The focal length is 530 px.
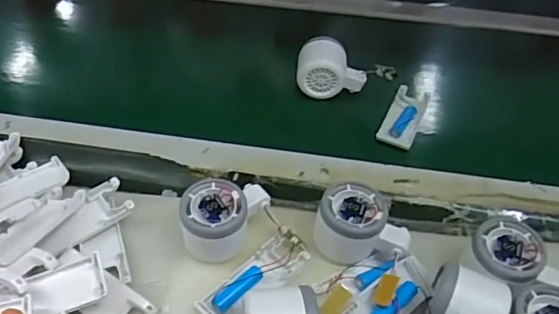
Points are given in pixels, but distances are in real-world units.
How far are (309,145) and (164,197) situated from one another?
2.740 ft

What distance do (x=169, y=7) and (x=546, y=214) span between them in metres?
1.034

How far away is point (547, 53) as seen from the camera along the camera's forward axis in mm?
1147

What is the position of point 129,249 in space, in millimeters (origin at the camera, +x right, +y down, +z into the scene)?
(-138, 85, 480)

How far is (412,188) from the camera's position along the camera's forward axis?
0.566 meters

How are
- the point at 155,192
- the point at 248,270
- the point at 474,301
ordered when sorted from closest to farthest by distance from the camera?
the point at 474,301 < the point at 248,270 < the point at 155,192

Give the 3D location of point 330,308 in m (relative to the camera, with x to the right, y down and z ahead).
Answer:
(0.040, 0.119, 0.417)

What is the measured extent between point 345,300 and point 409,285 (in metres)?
0.064

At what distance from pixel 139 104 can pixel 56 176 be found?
960 millimetres

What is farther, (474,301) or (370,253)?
(370,253)

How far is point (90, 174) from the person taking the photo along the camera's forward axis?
0.525m

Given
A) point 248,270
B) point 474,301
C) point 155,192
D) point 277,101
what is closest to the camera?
point 474,301

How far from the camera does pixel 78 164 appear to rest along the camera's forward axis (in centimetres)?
52.8

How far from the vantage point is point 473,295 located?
415mm

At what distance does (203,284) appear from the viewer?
1.505 feet

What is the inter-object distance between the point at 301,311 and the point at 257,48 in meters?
1.023

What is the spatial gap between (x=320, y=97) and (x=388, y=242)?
0.809 ft

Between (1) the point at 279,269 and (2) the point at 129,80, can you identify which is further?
(2) the point at 129,80

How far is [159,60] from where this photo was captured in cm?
139.3

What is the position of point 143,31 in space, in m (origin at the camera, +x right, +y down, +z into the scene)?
(-0.348, -0.321, 1.350)

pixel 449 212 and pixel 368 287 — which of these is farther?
pixel 449 212

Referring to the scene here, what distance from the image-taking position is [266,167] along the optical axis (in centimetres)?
57.2

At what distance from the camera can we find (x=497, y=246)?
457 mm
